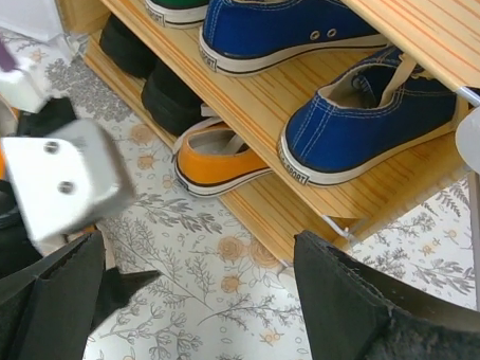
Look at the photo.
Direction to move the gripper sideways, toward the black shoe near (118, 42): left.
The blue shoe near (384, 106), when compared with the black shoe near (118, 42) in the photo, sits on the right.
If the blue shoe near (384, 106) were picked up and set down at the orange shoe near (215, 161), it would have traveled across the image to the left.
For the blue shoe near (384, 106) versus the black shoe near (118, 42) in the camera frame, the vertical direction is down.
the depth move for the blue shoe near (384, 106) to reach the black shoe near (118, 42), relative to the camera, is farther
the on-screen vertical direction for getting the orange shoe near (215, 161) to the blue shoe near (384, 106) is up
